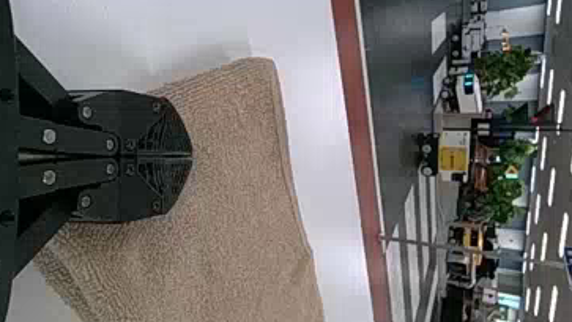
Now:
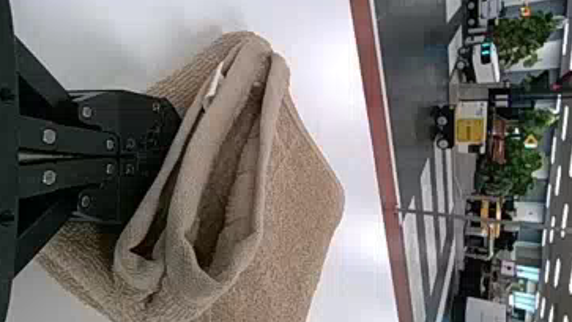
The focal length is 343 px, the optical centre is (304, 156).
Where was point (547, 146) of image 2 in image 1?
[527, 174]
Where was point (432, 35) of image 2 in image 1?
[419, 64]
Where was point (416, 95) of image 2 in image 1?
[402, 123]
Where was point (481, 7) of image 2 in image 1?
[464, 39]
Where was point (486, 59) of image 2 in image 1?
[469, 89]
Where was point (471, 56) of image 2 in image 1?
[455, 86]
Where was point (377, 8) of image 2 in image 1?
[365, 39]
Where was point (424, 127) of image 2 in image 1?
[409, 153]
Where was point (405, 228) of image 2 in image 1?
[388, 255]
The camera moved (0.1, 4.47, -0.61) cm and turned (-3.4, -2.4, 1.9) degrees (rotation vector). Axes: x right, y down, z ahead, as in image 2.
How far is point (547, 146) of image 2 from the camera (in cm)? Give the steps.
Same point in image 1: (527, 174)
Lens distortion: small
With the camera's turn undone = (527, 174) rotated by (3.4, 2.4, -1.9) degrees = (548, 146)
Disparity in x = 548 - 547 = 1 px, too small to triangulate
Depth by eye: about 1142.8 cm
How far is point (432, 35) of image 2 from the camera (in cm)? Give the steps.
Same point in image 1: (419, 64)
Lens distortion: small
With the camera's turn undone = (419, 64) rotated by (3.4, 2.4, -1.9) degrees = (434, 36)
Disparity in x = 434 - 432 = 2 px, too small to triangulate
Depth by eye: about 489.6 cm
